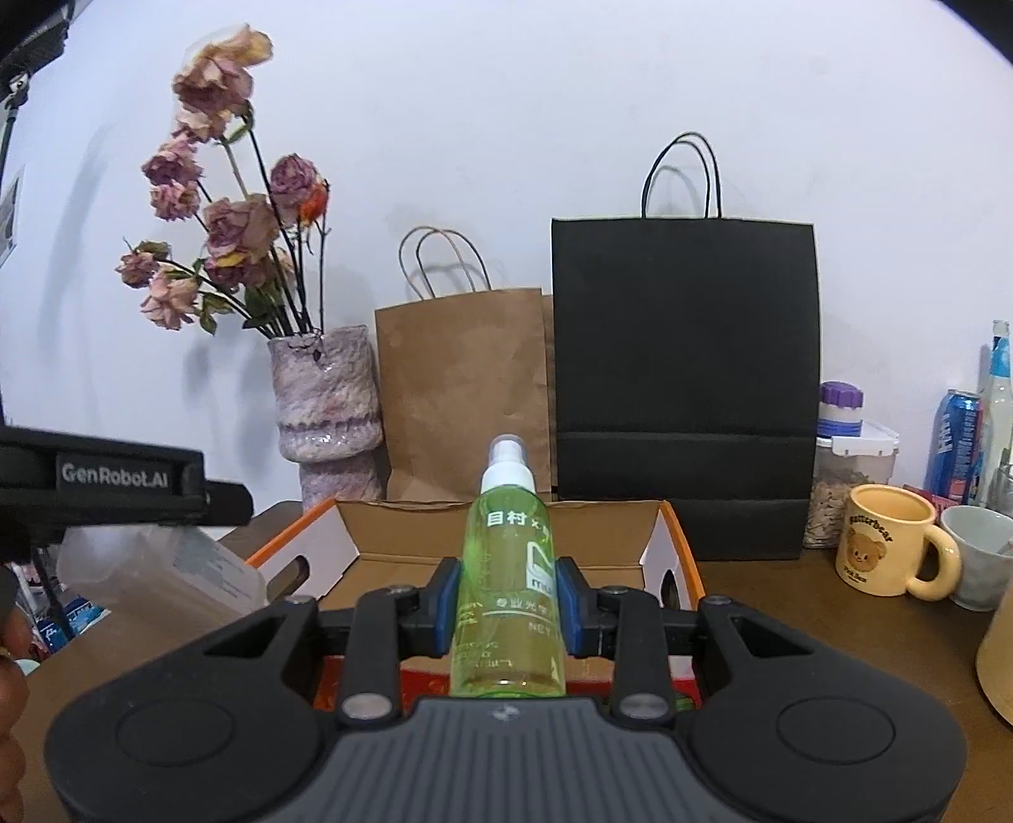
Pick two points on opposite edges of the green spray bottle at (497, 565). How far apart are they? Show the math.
Actual size ≈ 2.6 cm
Edges: (462, 565), (554, 565)
Apparent size = 554 - 462 = 92 px
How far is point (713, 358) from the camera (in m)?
0.386
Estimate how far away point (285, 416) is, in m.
0.498
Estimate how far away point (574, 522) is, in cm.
42.6
